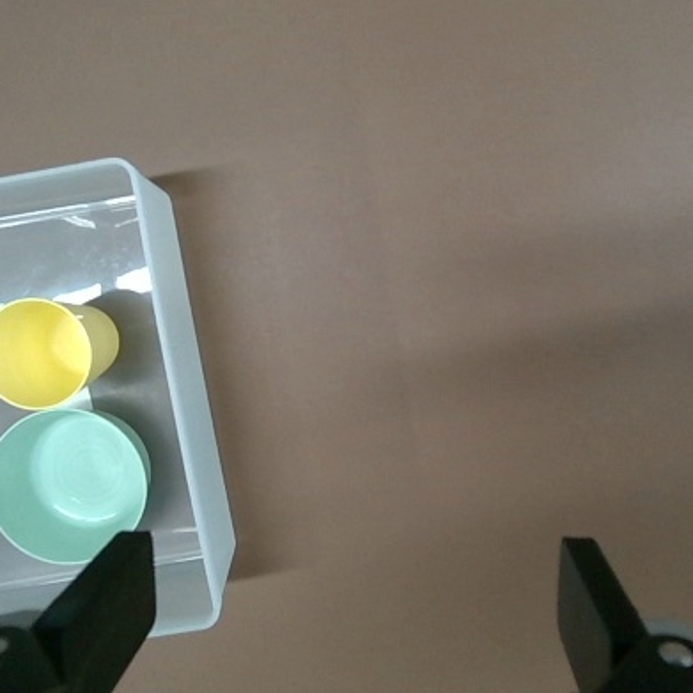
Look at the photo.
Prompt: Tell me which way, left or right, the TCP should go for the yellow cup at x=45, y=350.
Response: left

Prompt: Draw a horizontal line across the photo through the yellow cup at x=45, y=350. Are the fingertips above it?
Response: no

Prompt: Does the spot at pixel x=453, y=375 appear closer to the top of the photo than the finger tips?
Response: yes

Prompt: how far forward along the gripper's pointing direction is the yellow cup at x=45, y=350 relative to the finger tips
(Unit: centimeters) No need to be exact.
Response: 36

